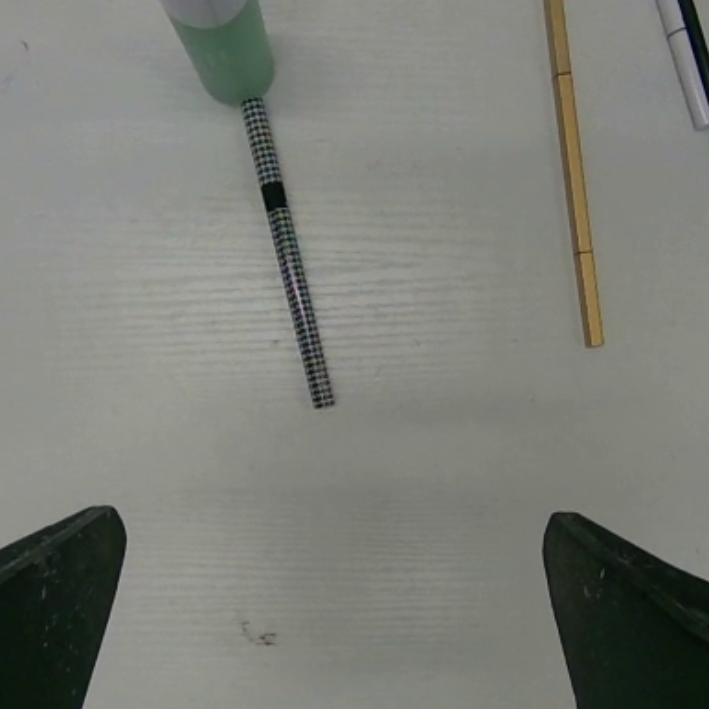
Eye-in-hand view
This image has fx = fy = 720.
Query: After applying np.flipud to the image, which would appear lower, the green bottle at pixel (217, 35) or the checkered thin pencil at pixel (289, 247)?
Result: The green bottle
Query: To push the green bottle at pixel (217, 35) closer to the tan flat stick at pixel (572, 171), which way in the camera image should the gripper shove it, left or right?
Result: Right
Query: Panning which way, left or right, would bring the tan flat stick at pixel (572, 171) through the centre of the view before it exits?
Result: Right
